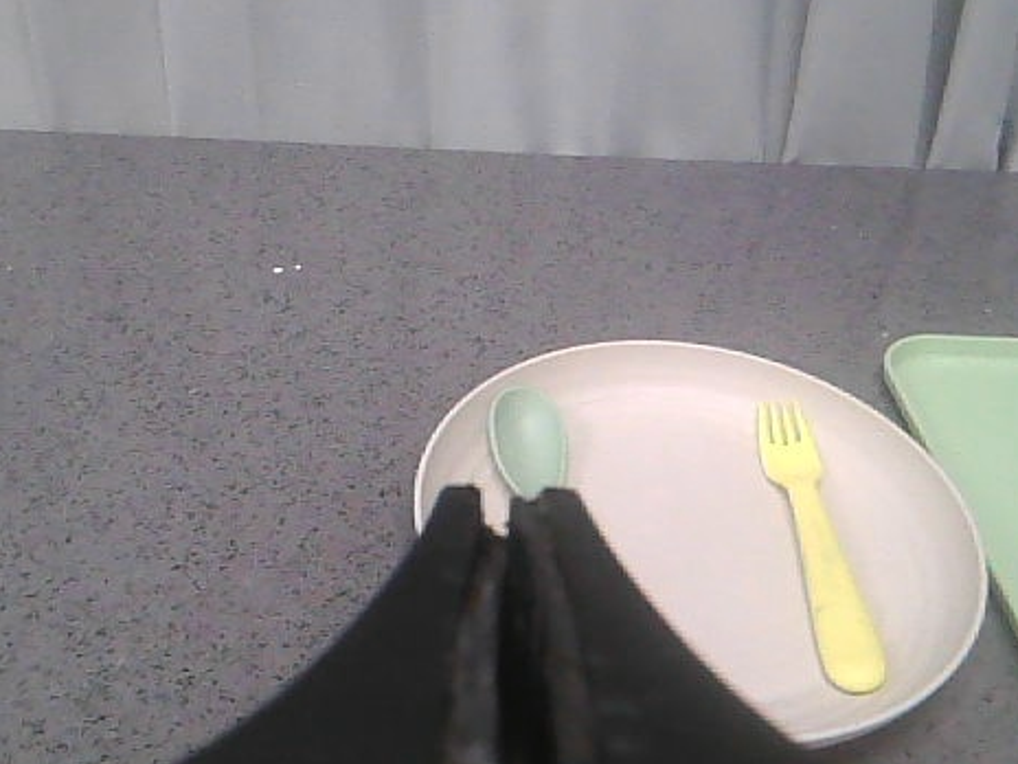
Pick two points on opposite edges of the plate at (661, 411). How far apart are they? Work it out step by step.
Real span ≈ 22.2 cm
Edges: (488, 380), (968, 649)
Span in the image = sqrt((968 - 488)^2 + (649 - 380)^2) = 550 px
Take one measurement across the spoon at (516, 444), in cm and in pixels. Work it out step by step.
Real span ≈ 3.4 cm
Edges: (490, 449), (563, 437)
Span in the image = sqrt((563 - 490)^2 + (449 - 437)^2) = 74 px
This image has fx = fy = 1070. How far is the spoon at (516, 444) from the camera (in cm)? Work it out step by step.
Distance = focal length * real span / span in the image = 1070 * 3.4 / 74 = 49.2 cm
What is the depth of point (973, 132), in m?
0.795
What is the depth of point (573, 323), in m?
0.592
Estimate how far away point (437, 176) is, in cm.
74.3
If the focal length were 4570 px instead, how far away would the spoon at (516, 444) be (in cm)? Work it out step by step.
Distance = focal length * real span / span in the image = 4570 * 3.4 / 74 = 210.0 cm
